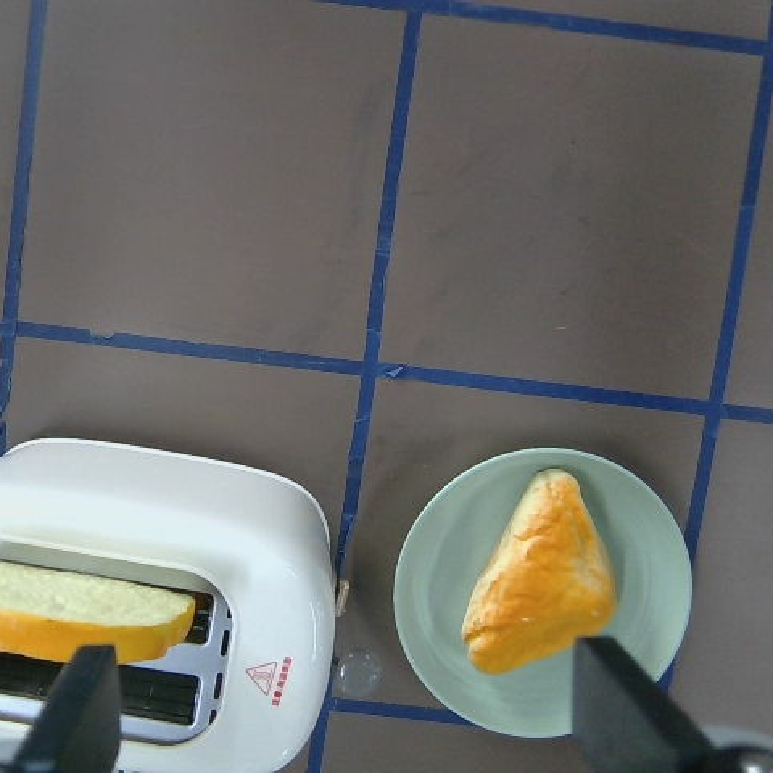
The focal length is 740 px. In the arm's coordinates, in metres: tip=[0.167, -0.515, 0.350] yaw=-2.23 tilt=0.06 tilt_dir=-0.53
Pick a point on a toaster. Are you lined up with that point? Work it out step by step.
Toaster: at (229, 535)
Spot straight below the gripper: (308, 452)
Gap right in the picture ≈ -0.042 m
Gap up in the picture ≈ -0.021 m
Picture right, in the arm's axes = (cos(yaw), sin(yaw)) = (cos(-2.23), sin(-2.23)) = (-0.612, -0.790)
Picture up, in the arm's axes = (-sin(yaw), cos(yaw)) = (0.790, -0.612)
Move = gap right * picture right + gap up * picture up = -0.042 * (-0.612, -0.790) + (-0.021) * (0.790, -0.612) = (0.009, 0.046) m
Goal = tip + move = (0.167, -0.515) + (0.009, 0.046) = (0.176, -0.469) m
Distance to move = sqrt(0.009^2 + 0.046^2) = 0.047 m
Lined up (within 0.02 m)? 0.047 >= 0.02, so no
